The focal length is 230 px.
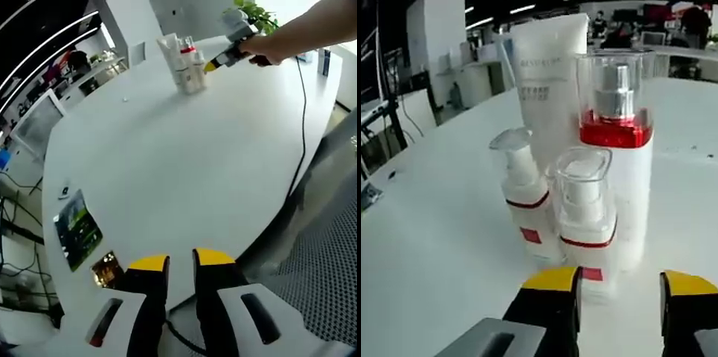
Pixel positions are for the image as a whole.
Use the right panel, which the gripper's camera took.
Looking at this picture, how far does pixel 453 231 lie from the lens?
0.862 ft

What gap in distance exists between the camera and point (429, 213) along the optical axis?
303mm

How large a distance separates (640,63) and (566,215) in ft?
0.278

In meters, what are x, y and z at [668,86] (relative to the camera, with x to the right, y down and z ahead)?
(0.390, -0.297, 0.597)

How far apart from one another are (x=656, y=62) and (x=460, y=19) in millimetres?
3945

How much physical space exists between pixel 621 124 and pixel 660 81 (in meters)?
0.722

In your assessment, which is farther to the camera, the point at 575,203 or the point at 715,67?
the point at 715,67

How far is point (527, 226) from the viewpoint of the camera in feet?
0.513

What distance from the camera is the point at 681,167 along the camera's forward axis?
10.31 inches

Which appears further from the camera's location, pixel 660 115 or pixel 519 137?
pixel 660 115

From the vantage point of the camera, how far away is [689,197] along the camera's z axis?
21.7 cm

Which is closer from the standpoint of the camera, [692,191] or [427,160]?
[692,191]

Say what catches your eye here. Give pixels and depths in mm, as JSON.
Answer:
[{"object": "small capped bottle", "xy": [585, 225], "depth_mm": 107}, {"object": "white tube", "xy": [548, 73], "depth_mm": 124}, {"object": "small pump bottle", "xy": [525, 198], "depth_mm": 144}, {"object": "tall bottle", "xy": [617, 165], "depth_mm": 109}]

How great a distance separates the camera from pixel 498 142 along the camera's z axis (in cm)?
13.8

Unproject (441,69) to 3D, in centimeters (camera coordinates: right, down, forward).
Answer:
(-204.0, -193.6, 379.6)

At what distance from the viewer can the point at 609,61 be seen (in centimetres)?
9.9

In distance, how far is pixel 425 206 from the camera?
318 mm

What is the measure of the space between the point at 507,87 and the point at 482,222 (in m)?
2.991
